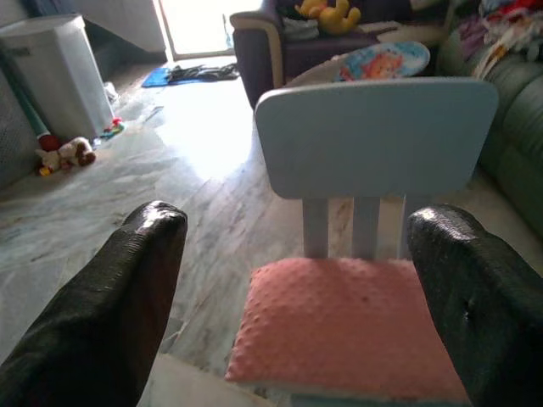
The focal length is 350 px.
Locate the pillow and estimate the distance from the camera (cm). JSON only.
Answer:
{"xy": [344, 329], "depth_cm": 50.8}

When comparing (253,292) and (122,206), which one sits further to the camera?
(122,206)

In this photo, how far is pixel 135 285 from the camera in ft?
0.23

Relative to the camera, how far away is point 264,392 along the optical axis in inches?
31.81

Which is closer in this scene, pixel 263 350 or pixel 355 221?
pixel 263 350

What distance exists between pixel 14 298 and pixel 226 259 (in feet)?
2.16

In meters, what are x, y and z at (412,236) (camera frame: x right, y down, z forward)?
(0.042, 0.010, 0.105)

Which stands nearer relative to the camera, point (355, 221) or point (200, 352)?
point (355, 221)

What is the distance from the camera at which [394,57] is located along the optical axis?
147.1cm

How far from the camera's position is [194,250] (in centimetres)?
115.2

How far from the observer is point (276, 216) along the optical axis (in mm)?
1244

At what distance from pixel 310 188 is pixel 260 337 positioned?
9.73 inches

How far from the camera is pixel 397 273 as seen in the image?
0.58 metres

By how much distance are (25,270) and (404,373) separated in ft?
3.99

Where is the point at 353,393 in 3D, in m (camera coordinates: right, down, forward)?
(0.105, 0.253, 0.463)

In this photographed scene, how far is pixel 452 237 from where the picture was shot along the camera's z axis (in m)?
0.08

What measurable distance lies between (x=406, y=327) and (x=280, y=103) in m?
0.38

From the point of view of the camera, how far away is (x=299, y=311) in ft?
1.75
